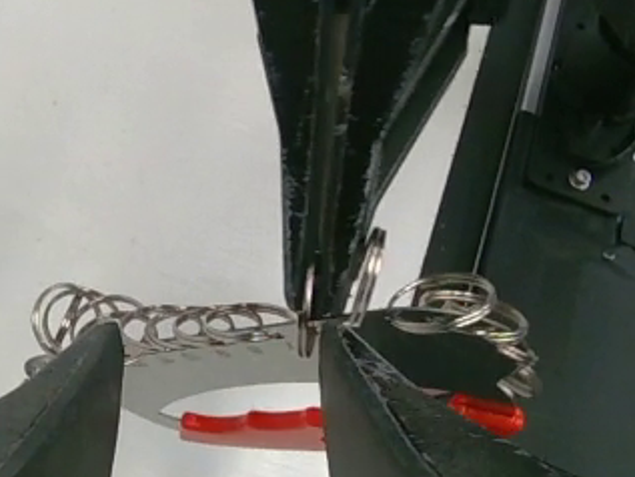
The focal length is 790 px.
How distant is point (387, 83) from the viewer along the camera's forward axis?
0.149 m

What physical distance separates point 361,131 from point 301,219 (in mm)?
23

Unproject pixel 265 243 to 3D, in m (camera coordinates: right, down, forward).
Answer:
(-0.033, 0.003, 0.491)

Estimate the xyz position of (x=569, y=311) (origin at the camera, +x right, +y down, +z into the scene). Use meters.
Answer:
(0.157, 0.046, 0.514)

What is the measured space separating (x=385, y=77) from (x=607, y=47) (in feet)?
1.417

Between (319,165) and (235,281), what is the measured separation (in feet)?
1.054

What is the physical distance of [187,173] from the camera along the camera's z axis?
1.637 ft

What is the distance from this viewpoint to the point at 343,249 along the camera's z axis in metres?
0.165

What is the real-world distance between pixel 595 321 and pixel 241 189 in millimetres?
238

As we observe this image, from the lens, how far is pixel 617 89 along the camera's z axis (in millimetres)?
546

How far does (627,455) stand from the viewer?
0.481m

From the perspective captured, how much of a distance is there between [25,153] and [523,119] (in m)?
0.341

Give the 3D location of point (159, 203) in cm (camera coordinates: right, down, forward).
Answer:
(-9.9, -2.2, 48.6)

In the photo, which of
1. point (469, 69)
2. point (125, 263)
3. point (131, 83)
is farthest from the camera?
point (469, 69)

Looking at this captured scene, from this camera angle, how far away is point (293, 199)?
0.163 m

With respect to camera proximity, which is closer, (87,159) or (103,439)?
(103,439)

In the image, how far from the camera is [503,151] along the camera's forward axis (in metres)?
0.567

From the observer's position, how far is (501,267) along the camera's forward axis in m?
0.519

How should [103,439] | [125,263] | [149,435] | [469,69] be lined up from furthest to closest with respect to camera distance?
[469,69] → [125,263] → [149,435] → [103,439]

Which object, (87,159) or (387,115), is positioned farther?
(87,159)

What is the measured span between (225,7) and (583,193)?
0.915 feet

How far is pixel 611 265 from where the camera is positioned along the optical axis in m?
0.535

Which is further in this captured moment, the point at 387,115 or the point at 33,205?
the point at 33,205
